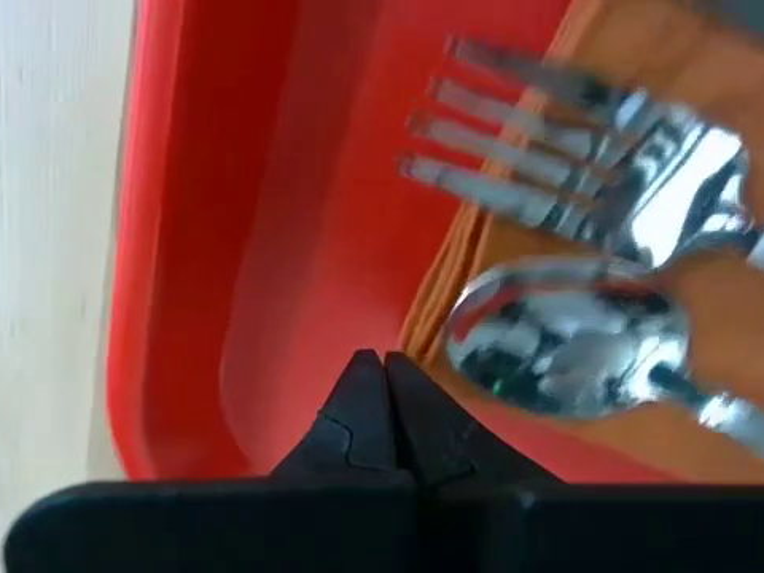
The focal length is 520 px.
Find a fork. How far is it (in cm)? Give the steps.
Position in the image: (624, 183)
Edges: (614, 255), (668, 102)
Span in pixels = sqrt((668 - 614)^2 + (255 - 102)^2) = 162 px
Physical span: about 3.0 cm
Depth = focal length * physical span / span in pixels = 520 * 3.0 / 162 = 9.6 cm
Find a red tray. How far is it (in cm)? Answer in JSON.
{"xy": [279, 236], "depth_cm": 12.3}
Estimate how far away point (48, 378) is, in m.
0.15
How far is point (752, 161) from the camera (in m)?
0.10
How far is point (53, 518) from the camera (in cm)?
3.4
